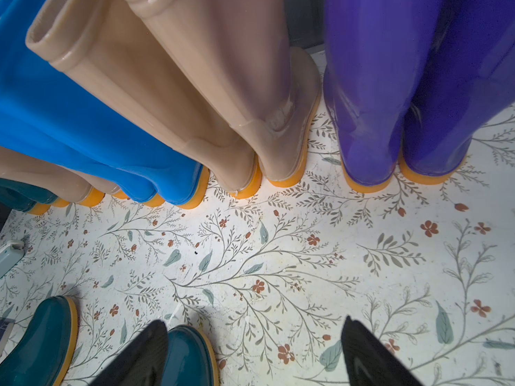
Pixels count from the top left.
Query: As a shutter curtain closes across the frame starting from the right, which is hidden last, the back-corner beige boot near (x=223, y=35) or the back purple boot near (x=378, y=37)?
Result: the back-corner beige boot
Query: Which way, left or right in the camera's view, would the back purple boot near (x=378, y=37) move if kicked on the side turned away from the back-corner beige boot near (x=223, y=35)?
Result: left
